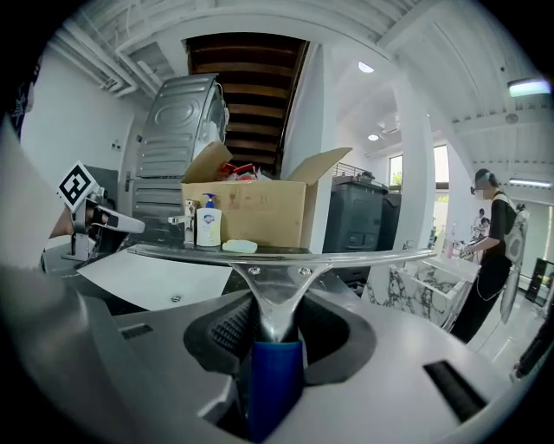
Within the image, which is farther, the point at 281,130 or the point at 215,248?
the point at 281,130

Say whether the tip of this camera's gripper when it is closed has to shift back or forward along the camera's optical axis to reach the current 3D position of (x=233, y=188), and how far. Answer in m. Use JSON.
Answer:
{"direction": "forward", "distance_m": 0.383}

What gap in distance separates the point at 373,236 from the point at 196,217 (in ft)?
4.391

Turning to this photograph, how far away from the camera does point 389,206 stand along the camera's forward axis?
3.709 ft

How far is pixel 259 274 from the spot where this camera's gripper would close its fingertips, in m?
0.015

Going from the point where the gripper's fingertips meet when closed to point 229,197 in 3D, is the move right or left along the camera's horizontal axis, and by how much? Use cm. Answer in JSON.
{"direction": "left", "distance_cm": 19.3}

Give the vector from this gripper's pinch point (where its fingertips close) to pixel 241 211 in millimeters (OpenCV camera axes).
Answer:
(-147, -101, 413)

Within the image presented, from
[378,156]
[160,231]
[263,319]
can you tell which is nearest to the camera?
[263,319]

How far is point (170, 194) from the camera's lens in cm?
70.7

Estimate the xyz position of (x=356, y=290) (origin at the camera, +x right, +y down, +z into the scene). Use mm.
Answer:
(696, 611, 1015)

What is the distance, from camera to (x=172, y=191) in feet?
2.313

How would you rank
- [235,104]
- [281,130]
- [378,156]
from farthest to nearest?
[378,156], [281,130], [235,104]

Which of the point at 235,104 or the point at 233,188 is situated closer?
the point at 233,188

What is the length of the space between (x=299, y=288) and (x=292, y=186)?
46.1 cm

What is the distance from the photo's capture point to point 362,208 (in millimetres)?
980

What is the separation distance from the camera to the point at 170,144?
2.110 feet

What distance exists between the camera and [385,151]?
2.168m

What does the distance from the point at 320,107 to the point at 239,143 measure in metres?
1.502

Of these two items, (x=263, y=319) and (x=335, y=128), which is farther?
(x=335, y=128)

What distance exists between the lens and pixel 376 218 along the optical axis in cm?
103.8

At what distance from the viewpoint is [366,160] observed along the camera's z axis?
2.253m

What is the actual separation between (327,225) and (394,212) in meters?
0.806

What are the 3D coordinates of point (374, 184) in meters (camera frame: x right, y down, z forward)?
(0.777, -0.318, 0.914)

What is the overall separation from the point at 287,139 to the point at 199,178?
1806 mm

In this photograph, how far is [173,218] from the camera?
1.179 feet

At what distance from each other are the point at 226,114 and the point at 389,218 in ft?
6.476

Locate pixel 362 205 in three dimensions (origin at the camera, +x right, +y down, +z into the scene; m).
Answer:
(0.684, -0.148, 0.975)
